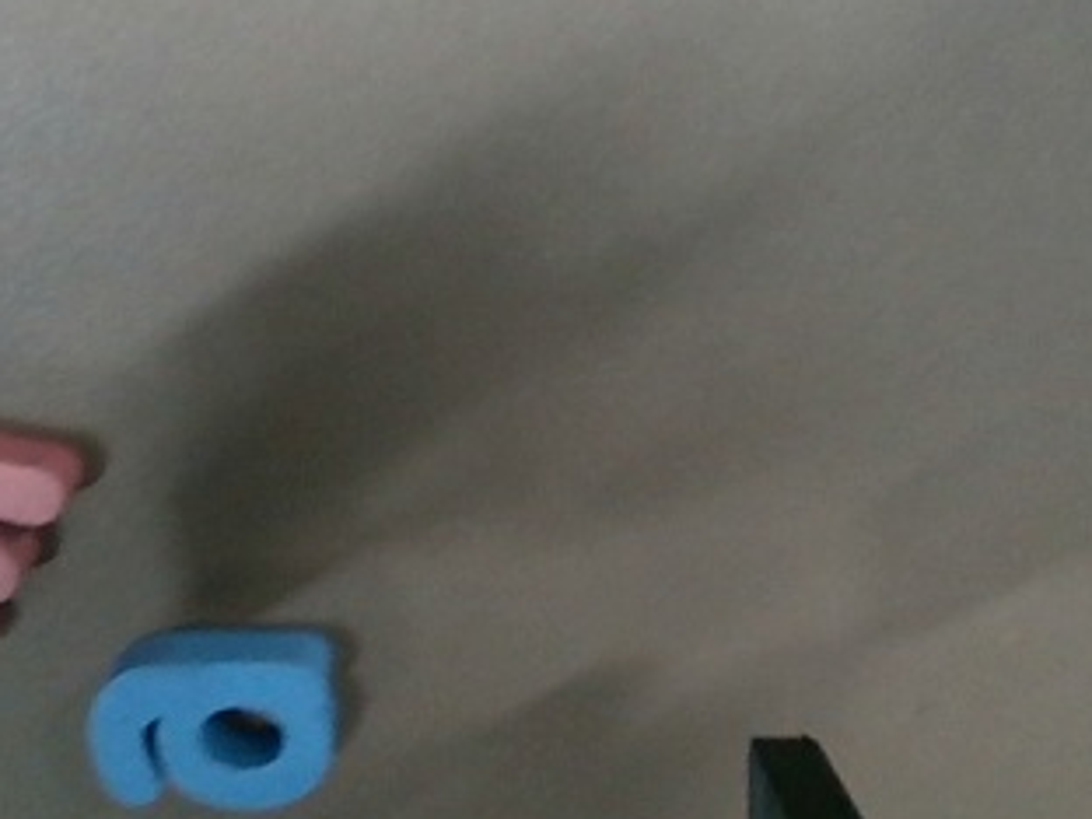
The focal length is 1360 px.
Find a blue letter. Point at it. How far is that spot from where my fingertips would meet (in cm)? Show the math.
Where the fingertips would meet: pixel (352, 761), depth ~ 16.4 cm
Blue letter: pixel (218, 715), depth ~ 18.6 cm
Forward = object depth - fingertip depth = 18.6 - 16.4 = 2.2 cm
Right of the fingertips ~ -2.0 cm
Down from the fingertips ~ 0.2 cm
Straight-line distance = sqrt(forward**2 + right**2 + down**2) = sqrt(2.2**2 + (-2.0)**2 + 0.2**2) = 3.0 cm
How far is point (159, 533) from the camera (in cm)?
18.2
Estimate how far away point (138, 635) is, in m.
0.19
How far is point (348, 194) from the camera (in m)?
0.17
